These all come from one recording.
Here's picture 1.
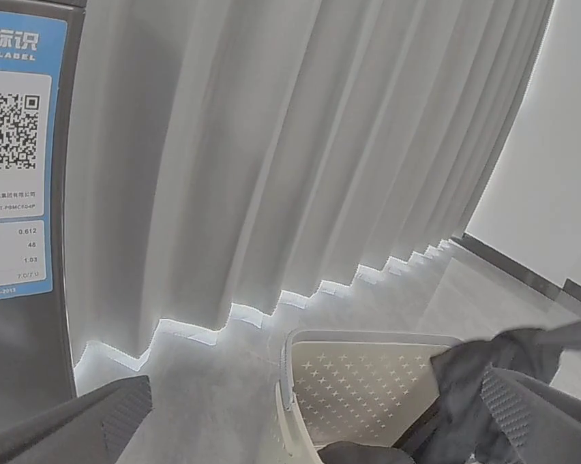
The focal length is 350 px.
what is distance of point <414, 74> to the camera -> Close to 95.5 cm.
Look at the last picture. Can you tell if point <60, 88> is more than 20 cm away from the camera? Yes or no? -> no
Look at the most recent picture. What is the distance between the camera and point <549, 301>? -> Depth: 176.2 cm.
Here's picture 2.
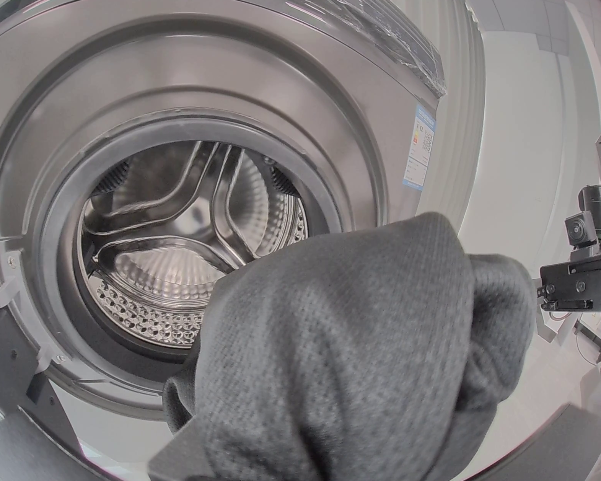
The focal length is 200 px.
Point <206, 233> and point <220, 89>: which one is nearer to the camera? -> Point <220, 89>.
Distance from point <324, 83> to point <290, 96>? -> Around 3.4 cm.
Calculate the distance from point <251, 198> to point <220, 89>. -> Around 34.8 cm, point to point.
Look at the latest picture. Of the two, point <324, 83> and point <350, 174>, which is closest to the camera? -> That's point <324, 83>.
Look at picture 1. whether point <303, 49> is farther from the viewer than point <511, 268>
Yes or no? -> no
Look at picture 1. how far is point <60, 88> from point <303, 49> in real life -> Best guess: 62.2 cm.
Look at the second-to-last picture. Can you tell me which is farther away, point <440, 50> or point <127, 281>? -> It's point <440, 50>.
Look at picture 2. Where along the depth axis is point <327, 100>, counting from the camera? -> Somewhere near 15.5 cm.
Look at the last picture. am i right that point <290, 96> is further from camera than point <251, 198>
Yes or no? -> no
